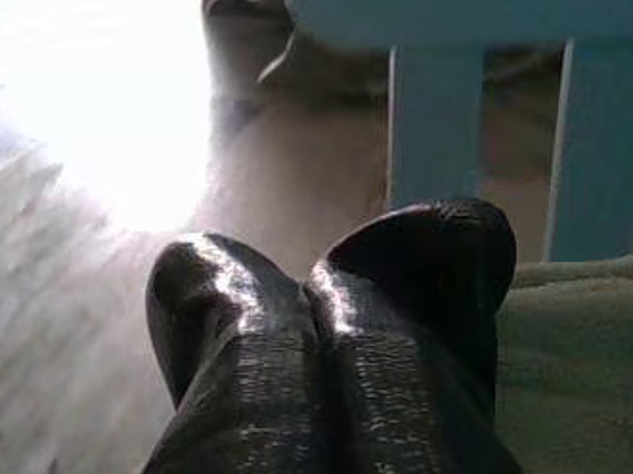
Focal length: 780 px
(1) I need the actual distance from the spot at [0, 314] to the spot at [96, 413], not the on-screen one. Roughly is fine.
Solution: The distance is about 21 cm.
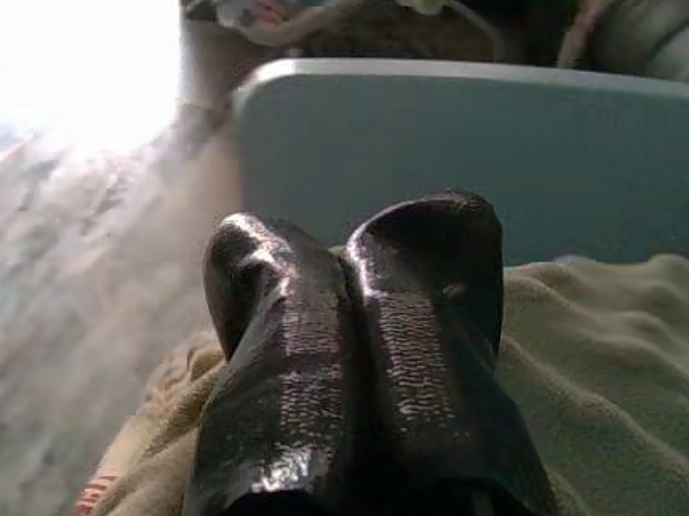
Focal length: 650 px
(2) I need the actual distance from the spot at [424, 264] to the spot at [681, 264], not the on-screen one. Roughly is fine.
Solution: The distance is about 10 cm.
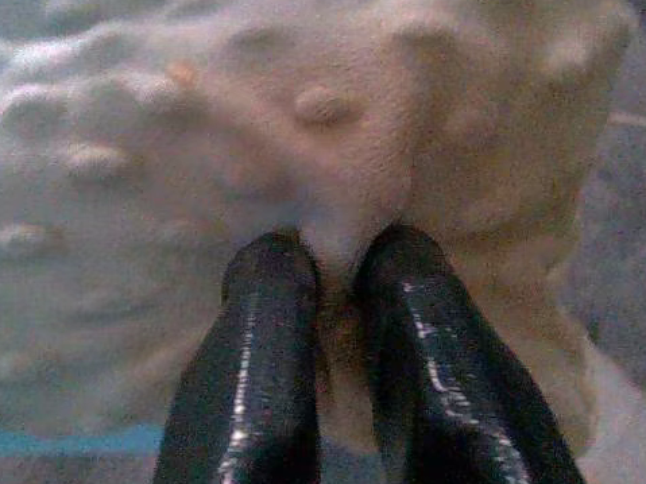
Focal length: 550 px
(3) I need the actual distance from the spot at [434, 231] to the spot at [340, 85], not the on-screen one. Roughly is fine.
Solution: The distance is about 3 cm.
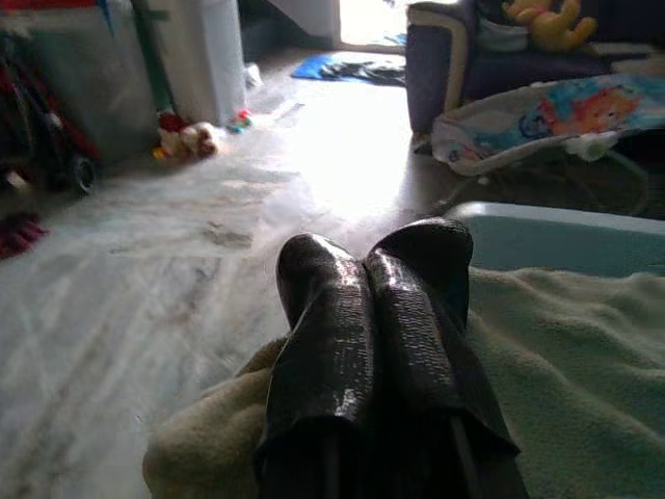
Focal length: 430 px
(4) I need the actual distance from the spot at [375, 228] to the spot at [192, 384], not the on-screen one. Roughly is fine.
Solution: The distance is about 66 cm.
